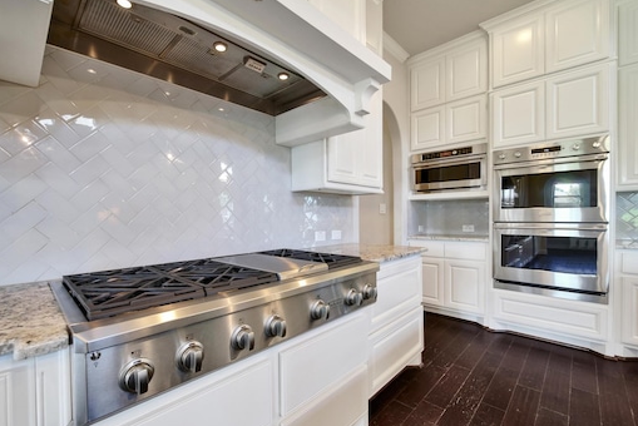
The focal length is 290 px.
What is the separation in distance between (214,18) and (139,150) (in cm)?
67

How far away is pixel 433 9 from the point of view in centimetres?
284

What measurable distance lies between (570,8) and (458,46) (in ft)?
2.89

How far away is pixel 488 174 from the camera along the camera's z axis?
3144 millimetres

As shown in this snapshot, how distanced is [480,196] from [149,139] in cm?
309

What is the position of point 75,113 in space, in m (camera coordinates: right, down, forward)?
(-1.00, -0.41, 1.09)

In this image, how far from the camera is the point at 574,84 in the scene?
2.74 metres

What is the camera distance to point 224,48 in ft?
4.08

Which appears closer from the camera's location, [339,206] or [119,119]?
[119,119]

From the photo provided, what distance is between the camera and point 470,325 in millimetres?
3204

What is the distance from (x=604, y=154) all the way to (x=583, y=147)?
0.47 ft

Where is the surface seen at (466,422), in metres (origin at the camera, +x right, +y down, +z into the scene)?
(0.79, 1.16, 1.69)

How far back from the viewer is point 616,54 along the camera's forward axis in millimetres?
2622

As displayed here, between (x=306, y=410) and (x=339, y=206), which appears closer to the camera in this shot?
(x=306, y=410)

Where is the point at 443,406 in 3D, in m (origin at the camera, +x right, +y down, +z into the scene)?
(0.72, 1.17, 1.82)

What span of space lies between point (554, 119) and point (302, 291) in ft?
9.55

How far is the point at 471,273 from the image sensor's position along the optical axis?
319 centimetres

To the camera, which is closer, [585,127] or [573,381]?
[573,381]

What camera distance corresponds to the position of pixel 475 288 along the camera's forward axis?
3159 mm

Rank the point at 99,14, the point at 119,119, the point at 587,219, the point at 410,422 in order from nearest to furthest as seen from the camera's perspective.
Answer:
the point at 99,14 → the point at 119,119 → the point at 410,422 → the point at 587,219

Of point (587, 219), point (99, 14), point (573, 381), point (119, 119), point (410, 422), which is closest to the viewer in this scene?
point (99, 14)

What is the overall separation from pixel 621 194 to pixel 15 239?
166 inches

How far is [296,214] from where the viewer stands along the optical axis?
2061 mm
